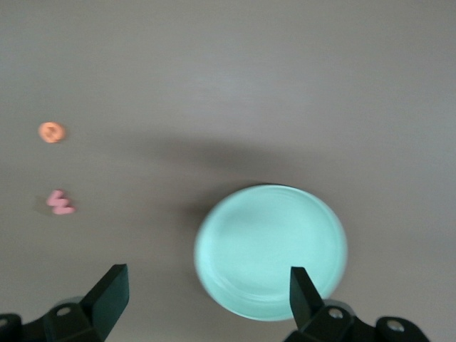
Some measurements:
* **the blue plate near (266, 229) lateral displacement from the fingertips:** right by 0.064 m
* **the blue plate offset from the gripper tips along pointing direction:** 0.213 m
